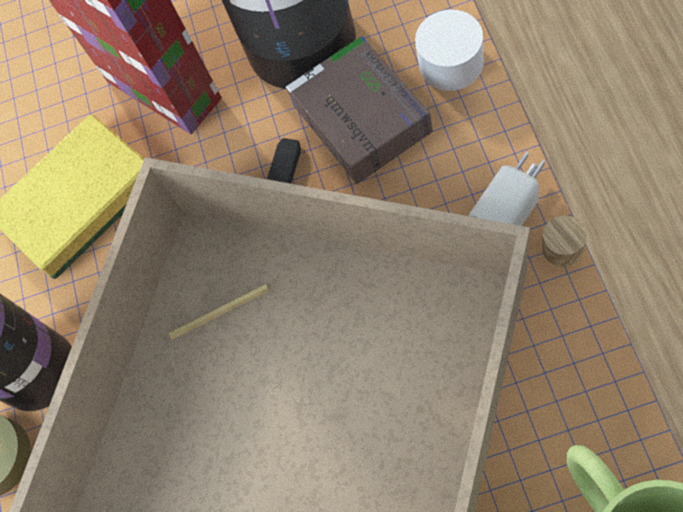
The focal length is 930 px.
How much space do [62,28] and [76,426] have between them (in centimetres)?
35.7

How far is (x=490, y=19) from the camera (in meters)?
1.714

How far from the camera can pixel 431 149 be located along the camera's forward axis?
68.0 centimetres

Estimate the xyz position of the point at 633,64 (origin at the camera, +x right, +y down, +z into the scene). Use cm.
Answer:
(51.3, -33.6, 163.1)

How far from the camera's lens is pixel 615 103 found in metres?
1.608

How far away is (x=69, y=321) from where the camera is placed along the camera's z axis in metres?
0.675

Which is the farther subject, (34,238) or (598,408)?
(34,238)

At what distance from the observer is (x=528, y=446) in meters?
0.589

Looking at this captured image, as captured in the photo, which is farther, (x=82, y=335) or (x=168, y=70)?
(x=168, y=70)

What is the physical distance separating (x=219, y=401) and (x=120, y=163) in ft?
0.641

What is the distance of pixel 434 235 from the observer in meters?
0.599

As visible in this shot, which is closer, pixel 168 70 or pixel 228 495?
pixel 228 495

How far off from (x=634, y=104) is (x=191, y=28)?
3.460 ft

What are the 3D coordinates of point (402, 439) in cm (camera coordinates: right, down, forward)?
(3.9, 11.9, 60.0)

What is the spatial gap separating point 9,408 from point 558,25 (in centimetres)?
131.5

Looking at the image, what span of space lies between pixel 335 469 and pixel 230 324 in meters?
0.127

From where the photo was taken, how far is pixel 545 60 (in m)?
1.662

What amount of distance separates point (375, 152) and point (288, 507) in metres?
0.249

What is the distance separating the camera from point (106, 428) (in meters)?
0.636

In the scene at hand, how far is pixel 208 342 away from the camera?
648 millimetres

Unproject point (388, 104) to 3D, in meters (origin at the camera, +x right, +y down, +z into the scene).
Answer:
(0.034, -0.109, 0.666)
